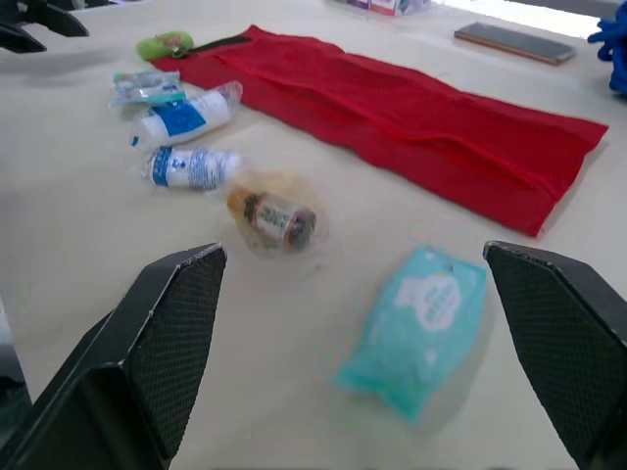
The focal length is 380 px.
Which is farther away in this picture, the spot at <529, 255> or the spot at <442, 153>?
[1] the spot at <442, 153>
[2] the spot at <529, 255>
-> 1
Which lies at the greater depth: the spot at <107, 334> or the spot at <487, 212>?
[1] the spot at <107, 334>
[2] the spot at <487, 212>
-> 2
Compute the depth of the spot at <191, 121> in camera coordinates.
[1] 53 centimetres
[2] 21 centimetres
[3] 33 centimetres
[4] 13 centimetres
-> 3
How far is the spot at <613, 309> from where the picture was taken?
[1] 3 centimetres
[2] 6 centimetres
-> 2
